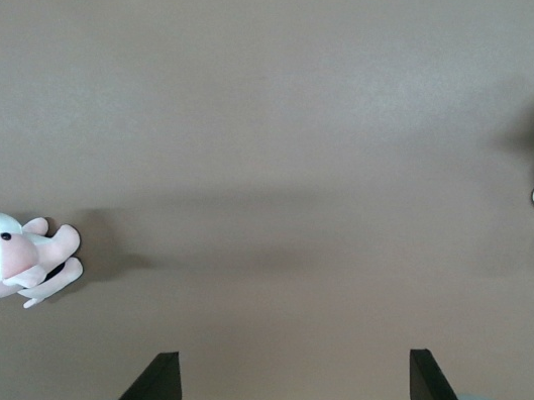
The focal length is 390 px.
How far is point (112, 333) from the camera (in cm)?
66.3
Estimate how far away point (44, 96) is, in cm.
58.8
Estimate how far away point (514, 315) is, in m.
0.61
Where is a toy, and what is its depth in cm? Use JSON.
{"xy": [28, 254], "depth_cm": 51.4}
